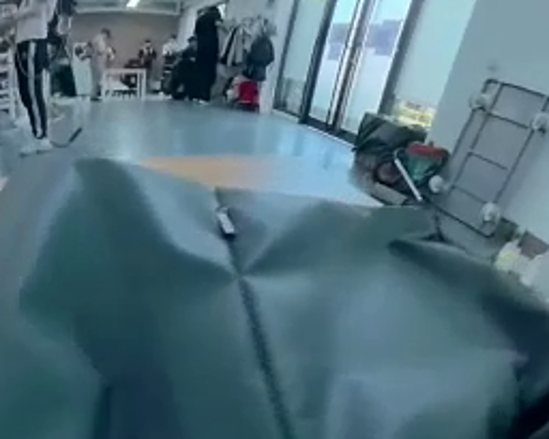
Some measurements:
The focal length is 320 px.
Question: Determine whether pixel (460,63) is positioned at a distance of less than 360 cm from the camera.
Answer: yes

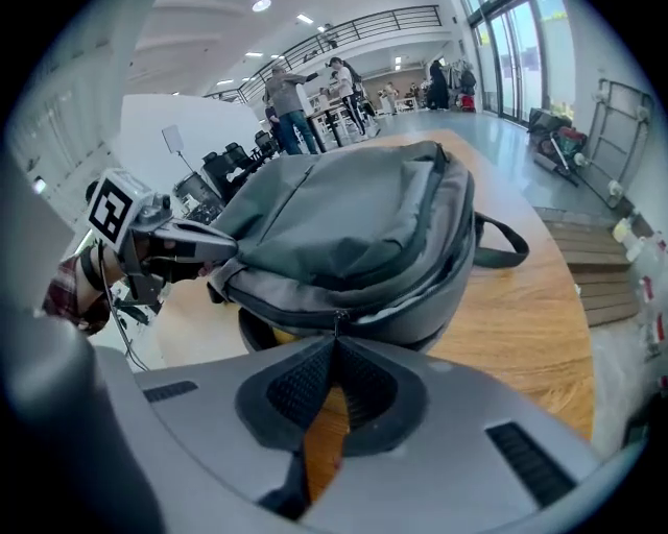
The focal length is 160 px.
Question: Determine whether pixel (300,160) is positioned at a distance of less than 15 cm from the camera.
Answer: no

